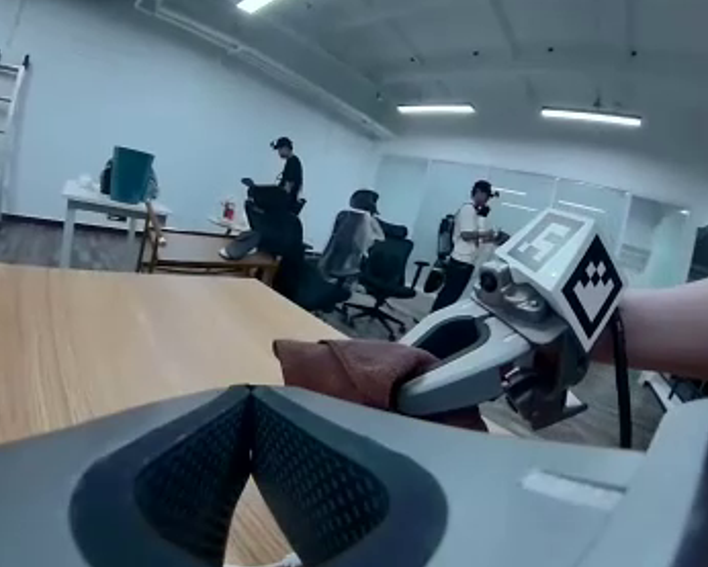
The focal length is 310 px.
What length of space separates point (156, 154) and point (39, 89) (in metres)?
1.575

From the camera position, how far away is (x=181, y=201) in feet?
11.396

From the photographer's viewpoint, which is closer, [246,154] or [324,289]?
[324,289]

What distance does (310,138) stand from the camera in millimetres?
4863

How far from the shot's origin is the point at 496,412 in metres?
2.157

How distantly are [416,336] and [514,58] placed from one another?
5232 mm

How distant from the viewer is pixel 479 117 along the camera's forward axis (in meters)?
5.172

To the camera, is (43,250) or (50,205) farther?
(50,205)

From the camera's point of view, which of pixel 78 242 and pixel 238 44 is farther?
pixel 238 44

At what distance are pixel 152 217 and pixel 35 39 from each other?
10.258 ft

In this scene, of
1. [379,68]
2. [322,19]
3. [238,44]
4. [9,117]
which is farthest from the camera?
[379,68]

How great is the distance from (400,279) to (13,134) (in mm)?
4358

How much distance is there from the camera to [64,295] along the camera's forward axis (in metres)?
0.340

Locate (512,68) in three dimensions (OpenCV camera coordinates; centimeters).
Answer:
(250.0, -291.6, 391.9)

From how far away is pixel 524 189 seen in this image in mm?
4806

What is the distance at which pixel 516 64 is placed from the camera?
12.737ft

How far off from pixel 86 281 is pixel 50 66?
358.1 cm

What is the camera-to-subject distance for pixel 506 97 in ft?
15.974

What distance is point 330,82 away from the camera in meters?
4.336

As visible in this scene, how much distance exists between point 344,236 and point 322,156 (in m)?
3.341

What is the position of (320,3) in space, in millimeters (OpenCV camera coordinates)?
(-167, -3568, 3089)

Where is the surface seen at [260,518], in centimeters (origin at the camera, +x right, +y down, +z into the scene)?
(-5.8, 18.5, 21.0)

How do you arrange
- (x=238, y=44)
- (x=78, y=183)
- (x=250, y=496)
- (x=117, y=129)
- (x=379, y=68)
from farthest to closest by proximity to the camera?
1. (x=379, y=68)
2. (x=238, y=44)
3. (x=117, y=129)
4. (x=78, y=183)
5. (x=250, y=496)
